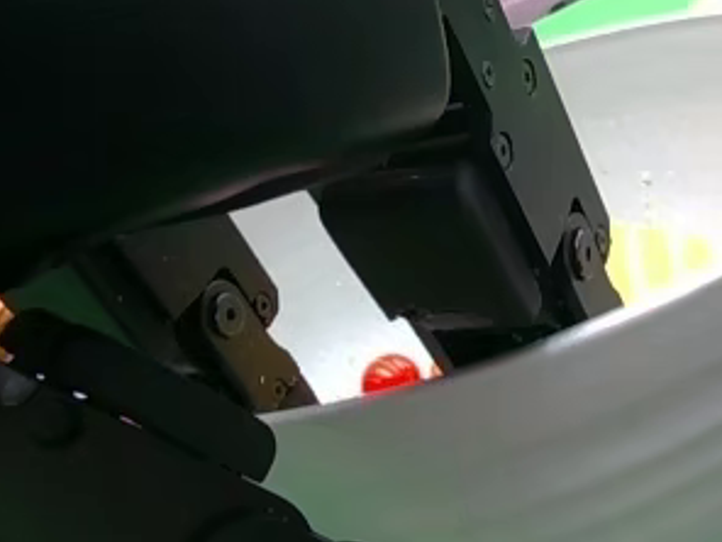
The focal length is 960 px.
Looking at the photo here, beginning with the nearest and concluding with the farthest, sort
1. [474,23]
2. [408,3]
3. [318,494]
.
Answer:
[408,3]
[474,23]
[318,494]

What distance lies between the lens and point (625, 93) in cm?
26.1

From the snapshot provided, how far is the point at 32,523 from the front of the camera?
0.273 ft

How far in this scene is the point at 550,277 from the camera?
123 mm

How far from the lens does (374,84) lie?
0.082m

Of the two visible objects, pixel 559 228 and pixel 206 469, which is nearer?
pixel 206 469

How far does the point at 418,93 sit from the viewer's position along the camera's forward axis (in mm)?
86

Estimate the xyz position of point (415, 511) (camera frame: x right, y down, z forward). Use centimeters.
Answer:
(0.8, 3.4, 13.2)

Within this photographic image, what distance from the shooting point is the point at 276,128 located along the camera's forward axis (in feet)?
0.247

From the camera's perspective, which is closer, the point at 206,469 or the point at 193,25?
the point at 193,25

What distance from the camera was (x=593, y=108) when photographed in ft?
0.872

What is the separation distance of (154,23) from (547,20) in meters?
0.740

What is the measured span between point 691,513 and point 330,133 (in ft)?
0.299

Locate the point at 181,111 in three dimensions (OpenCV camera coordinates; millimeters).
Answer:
(-12, -11, 70)

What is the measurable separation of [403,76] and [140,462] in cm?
4.2

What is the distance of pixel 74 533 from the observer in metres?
0.085

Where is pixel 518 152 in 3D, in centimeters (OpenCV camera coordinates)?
(1.9, -1.4, 11.7)

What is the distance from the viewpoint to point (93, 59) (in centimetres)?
6.5

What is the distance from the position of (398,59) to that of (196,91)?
2.1 cm

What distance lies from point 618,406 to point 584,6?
0.707m

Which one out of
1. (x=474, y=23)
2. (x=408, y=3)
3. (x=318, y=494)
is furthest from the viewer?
(x=318, y=494)

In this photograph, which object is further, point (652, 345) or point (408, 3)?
point (652, 345)
